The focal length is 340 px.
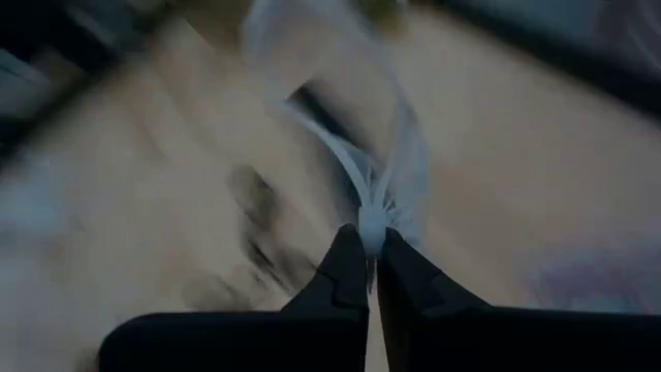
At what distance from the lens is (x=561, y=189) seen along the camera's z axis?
252mm

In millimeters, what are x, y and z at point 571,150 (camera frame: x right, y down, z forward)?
(187, -29, 261)

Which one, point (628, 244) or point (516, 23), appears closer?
point (628, 244)

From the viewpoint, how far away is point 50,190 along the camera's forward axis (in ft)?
1.47

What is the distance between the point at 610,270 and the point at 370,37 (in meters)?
0.31

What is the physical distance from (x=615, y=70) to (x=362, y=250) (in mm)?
299

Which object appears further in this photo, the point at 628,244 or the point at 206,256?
the point at 206,256

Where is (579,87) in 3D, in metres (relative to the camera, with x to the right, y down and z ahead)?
(0.207, -0.084, 0.278)

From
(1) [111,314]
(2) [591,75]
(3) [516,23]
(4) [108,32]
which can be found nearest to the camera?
(2) [591,75]

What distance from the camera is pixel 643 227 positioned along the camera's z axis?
22.4 cm

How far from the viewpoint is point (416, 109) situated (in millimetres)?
319

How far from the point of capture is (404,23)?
1.207 feet

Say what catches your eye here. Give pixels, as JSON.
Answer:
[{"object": "clear plastic bag", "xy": [341, 114]}]

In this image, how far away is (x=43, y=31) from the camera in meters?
0.46

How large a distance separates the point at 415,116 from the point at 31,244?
0.49 meters

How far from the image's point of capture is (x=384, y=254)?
0.08m

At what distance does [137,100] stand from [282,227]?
0.31 m

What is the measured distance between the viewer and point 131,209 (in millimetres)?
386
